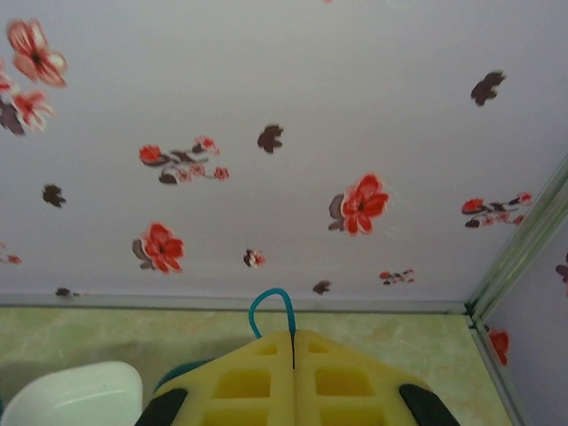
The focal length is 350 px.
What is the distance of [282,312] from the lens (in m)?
0.63

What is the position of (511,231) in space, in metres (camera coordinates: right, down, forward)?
(0.371, 0.029, 0.564)

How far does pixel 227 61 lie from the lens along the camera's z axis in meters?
0.39

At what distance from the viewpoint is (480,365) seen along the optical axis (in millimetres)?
573

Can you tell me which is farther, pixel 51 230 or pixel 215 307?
pixel 215 307

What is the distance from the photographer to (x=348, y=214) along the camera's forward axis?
53.6cm

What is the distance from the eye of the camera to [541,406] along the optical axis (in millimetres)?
541

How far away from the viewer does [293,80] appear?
1.320 feet

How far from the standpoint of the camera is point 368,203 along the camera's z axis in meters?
0.52

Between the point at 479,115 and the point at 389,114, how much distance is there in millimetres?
115

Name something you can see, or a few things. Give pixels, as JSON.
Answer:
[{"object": "teal cable", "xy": [269, 302]}]

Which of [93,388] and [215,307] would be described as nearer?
[93,388]

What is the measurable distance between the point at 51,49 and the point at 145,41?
4.16 inches

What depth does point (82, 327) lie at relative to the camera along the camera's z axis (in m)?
0.58

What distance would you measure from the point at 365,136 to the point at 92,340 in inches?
21.22

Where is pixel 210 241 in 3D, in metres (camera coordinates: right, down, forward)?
(-0.125, 0.046, 0.570)

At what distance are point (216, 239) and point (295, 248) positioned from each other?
5.18 inches

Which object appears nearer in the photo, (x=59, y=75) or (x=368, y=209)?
(x=59, y=75)
